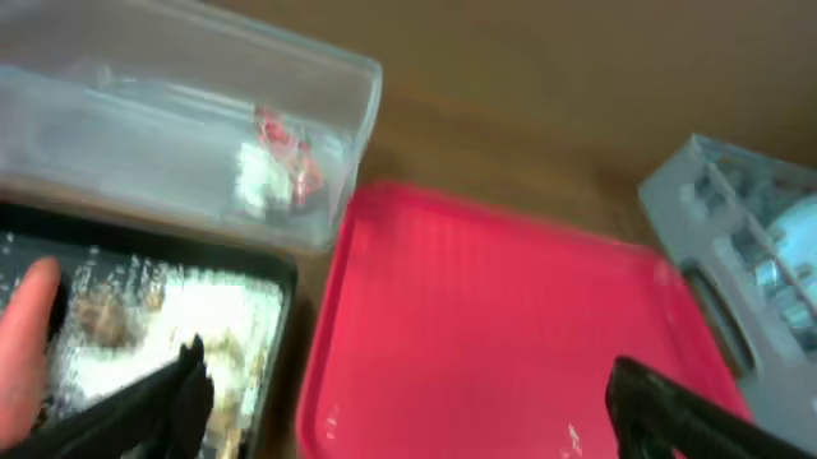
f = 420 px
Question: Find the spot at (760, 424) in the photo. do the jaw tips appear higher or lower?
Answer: higher

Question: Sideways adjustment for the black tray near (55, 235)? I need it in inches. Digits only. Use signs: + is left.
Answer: +10.6

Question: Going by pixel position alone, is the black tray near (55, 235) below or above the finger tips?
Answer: above

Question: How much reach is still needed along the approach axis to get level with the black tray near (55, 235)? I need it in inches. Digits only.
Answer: 8.1

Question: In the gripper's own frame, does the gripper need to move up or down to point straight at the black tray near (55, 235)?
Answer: down

